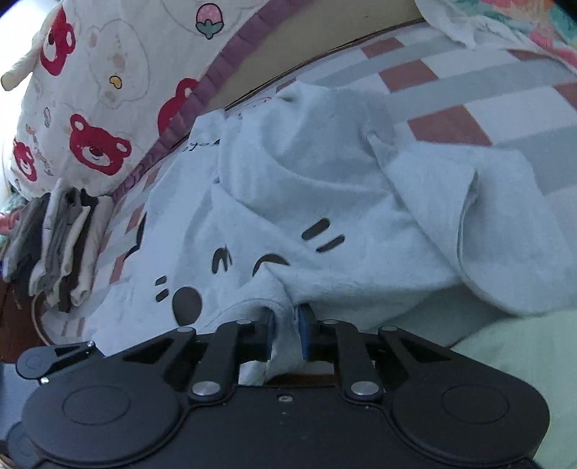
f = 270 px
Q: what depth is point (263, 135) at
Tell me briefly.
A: The distance between the lens and point (263, 135) is 22.9 centimetres.
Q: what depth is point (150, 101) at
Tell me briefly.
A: The distance between the lens and point (150, 101) is 52.2 centimetres.
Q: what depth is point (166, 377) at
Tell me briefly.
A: The distance between the lens and point (166, 377) is 6.0 centimetres.
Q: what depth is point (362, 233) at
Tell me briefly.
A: The distance between the lens and point (362, 233) is 18.6 centimetres.
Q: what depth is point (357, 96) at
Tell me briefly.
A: The distance between the lens and point (357, 96) is 20.0 centimetres.
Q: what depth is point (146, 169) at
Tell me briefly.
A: The distance between the lens and point (146, 169) is 70.4 centimetres.
